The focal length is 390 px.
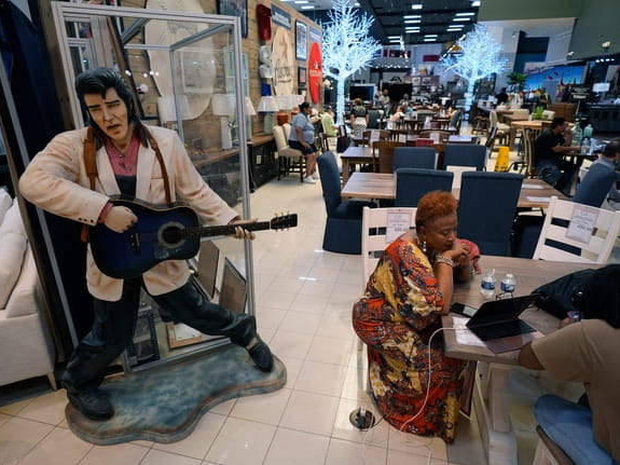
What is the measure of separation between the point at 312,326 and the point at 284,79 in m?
6.33

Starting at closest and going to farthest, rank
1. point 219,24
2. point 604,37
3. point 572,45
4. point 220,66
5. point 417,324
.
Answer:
point 417,324, point 219,24, point 220,66, point 604,37, point 572,45

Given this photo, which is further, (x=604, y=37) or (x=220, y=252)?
(x=604, y=37)

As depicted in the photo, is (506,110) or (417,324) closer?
(417,324)

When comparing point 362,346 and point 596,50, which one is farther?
point 596,50

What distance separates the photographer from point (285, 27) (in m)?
7.73

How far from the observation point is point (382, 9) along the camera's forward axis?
15272mm

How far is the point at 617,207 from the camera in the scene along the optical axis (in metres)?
4.24

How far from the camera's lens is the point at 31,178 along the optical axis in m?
1.51

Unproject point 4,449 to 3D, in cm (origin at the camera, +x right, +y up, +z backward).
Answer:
(-152, -108, -194)

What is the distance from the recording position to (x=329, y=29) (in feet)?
40.8

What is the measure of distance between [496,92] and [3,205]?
20456 millimetres

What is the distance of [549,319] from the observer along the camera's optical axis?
5.53ft

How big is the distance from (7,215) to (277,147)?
4.72m

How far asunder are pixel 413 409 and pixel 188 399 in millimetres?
1231

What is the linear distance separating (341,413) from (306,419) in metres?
0.19

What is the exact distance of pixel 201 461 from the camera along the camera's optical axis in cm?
188

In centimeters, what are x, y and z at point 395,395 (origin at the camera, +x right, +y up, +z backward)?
(44, -84, -199)

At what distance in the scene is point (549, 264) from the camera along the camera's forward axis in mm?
2191

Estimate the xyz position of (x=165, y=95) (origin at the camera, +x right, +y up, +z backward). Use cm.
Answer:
(-137, 130, -369)

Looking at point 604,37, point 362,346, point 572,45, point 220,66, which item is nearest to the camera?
point 362,346

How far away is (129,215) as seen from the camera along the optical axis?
1595 millimetres

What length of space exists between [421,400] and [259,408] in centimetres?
88
